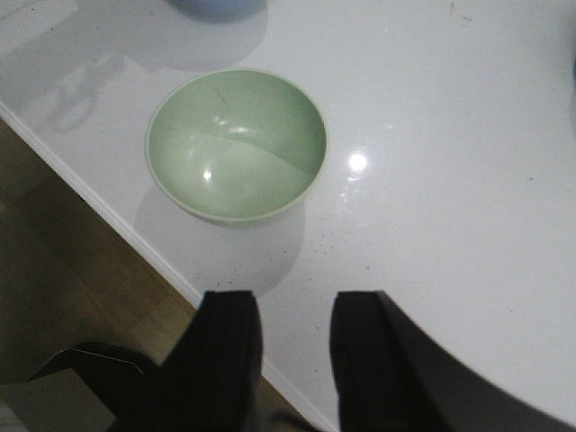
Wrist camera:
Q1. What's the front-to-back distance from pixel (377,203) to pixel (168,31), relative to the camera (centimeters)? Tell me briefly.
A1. 7.9 centimetres.

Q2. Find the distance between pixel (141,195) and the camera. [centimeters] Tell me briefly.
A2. It's roughly 37.1 centimetres from the lens.

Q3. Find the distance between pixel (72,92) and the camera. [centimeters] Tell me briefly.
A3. Maybe 41.6 centimetres.

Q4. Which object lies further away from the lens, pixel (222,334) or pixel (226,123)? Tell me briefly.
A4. The more distant is pixel (226,123).

